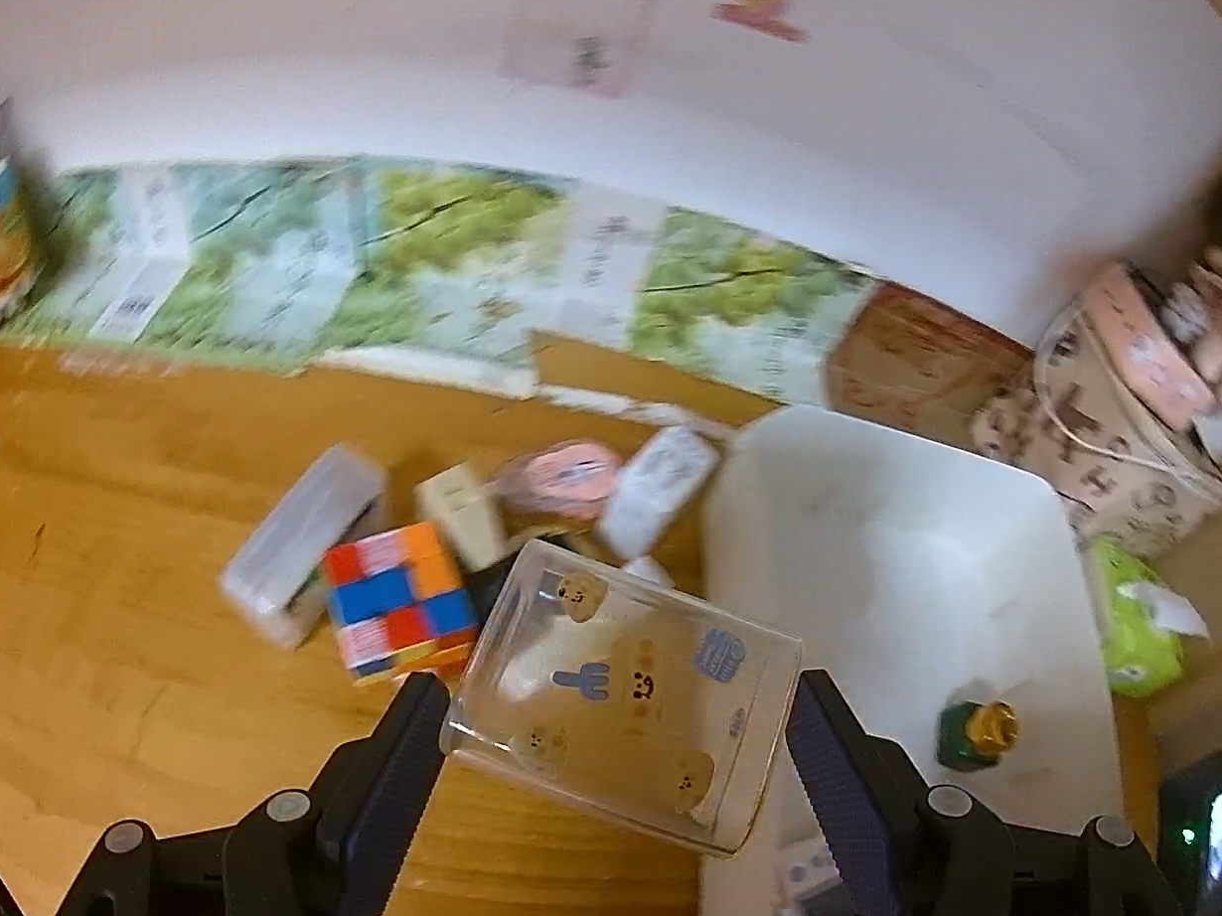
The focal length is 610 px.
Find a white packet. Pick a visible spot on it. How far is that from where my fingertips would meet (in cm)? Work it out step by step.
Where the fingertips would meet: pixel (611, 683), depth ≈ 13.1 cm
White packet: pixel (662, 487), depth ≈ 30.4 cm
Forward = object depth − fingertip depth = 30.4 − 13.1 = 17.3 cm
Right of the fingertips ≈ 2.5 cm
Down from the fingertips ≈ -5.3 cm
Distance = √(forward² + right² + down²) = √(17.3² + 2.5² + (-5.3)²) = 18.3 cm
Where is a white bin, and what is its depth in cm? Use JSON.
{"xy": [890, 497], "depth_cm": 36.5}
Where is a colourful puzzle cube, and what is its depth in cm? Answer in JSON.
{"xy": [398, 601], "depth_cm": 24.3}
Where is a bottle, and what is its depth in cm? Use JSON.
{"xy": [978, 735], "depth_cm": 29.6}
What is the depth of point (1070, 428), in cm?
34.8
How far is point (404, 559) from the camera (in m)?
0.253
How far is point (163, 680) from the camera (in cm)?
24.4
